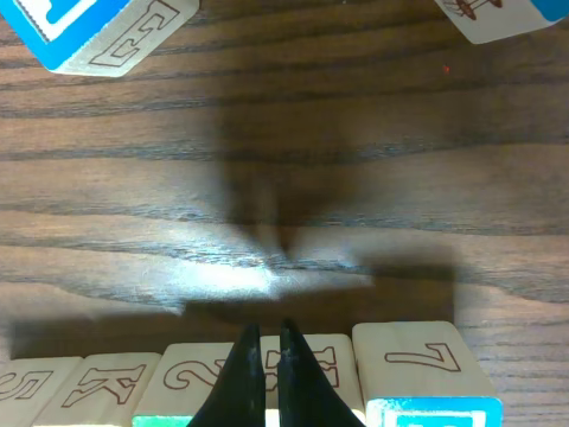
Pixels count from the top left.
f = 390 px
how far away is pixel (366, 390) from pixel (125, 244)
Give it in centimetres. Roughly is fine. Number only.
8
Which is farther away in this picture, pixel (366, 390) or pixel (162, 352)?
pixel (162, 352)
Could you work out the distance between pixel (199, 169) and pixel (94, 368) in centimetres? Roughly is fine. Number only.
7
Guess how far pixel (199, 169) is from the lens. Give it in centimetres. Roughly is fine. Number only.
11
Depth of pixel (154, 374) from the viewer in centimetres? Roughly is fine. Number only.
11
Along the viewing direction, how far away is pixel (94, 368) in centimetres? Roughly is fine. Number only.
12
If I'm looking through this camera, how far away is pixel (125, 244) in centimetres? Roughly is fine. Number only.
12
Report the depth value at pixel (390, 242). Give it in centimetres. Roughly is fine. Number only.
11
